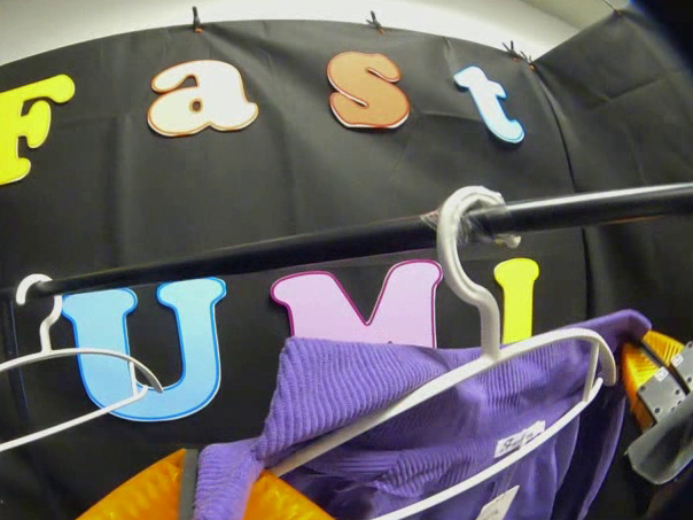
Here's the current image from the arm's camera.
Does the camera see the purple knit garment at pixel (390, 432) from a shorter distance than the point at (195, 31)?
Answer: yes
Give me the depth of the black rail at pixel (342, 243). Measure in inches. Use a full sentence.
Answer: The black rail at pixel (342, 243) appears at a camera distance of 7.6 inches.
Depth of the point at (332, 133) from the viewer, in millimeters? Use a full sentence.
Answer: From the viewpoint of this photo, the point at (332, 133) is 770 millimeters away.
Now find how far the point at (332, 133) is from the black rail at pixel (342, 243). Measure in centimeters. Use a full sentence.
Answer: The black rail at pixel (342, 243) and the point at (332, 133) are 65.1 centimeters apart.
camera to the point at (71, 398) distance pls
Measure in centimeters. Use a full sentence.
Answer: The camera is separated from the point at (71, 398) by 52.1 centimeters.
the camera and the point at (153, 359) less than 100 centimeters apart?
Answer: yes
